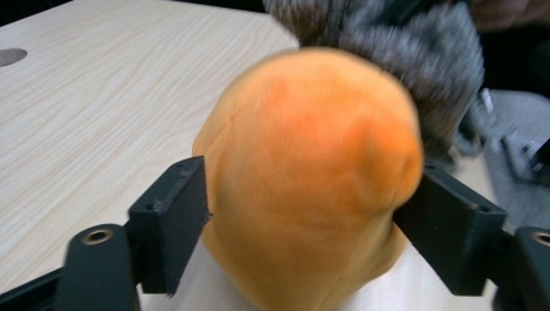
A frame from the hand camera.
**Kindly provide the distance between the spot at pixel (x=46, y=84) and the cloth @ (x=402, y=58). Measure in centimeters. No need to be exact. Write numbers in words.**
thirty-four centimetres

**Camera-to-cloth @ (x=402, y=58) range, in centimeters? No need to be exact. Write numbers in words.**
twelve centimetres

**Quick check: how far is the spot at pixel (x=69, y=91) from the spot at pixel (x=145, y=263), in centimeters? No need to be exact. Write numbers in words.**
twenty-nine centimetres

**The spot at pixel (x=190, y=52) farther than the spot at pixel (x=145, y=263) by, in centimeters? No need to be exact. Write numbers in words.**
twenty-eight centimetres

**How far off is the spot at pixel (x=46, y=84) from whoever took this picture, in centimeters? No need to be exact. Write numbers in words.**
twenty-nine centimetres

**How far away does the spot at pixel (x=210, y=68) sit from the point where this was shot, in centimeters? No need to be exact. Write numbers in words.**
thirty-two centimetres

